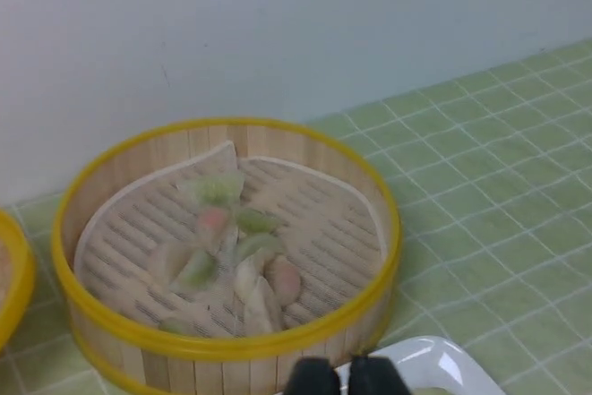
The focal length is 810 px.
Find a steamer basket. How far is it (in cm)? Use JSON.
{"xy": [211, 373], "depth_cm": 52.5}
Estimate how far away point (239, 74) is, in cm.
74.9
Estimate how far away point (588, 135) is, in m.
0.836
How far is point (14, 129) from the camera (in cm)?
66.5
